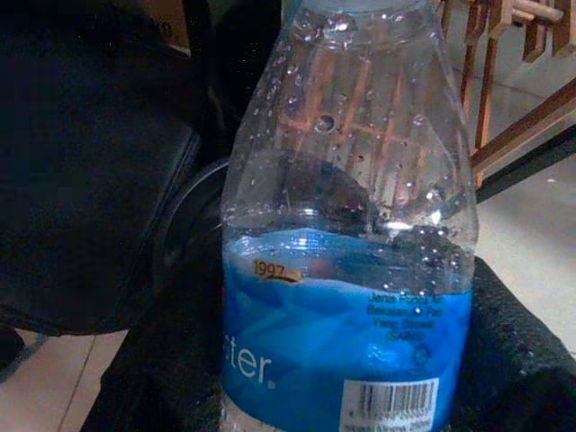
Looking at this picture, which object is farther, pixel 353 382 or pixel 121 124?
pixel 121 124

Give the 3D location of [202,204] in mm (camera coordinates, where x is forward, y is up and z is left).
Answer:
(423, 12, 101)

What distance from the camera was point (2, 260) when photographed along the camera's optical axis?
0.349 m

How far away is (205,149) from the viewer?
42.8 centimetres

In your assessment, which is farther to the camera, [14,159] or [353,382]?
[14,159]

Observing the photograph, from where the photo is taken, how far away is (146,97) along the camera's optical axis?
0.421 m

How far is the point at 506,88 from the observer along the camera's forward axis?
750mm

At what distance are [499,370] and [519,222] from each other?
28.09 inches

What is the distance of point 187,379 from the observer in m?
0.060

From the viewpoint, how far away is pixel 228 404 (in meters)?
0.065

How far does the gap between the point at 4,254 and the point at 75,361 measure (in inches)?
10.08

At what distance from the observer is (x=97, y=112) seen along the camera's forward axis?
409 millimetres

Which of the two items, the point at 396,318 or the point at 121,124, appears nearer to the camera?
the point at 396,318

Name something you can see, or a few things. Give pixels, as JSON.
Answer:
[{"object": "plastic water bottle", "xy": [346, 244]}]

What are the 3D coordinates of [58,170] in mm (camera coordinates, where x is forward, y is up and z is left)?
(382, 47, 243)

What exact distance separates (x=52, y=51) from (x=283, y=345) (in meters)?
0.512

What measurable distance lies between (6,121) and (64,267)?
0.180 meters

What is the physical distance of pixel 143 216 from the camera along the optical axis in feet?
1.241
